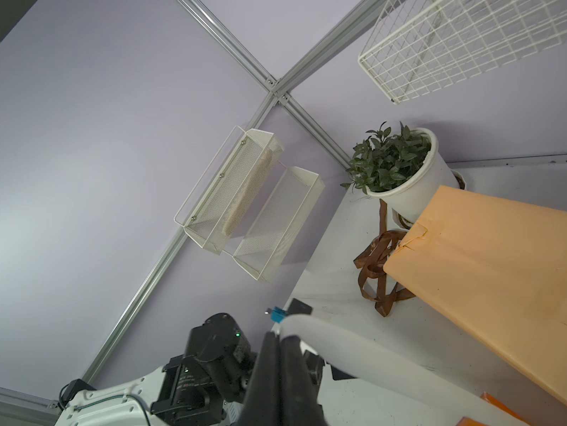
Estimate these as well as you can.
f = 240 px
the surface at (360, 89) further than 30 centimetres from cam yes
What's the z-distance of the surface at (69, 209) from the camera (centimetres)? About 57.4 centimetres.
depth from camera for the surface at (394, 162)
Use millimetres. Around 481 millimetres.
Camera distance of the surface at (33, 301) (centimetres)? It's roughly 56.3 centimetres from the lens.
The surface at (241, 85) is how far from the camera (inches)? 28.3 inches.
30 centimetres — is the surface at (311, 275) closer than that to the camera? no
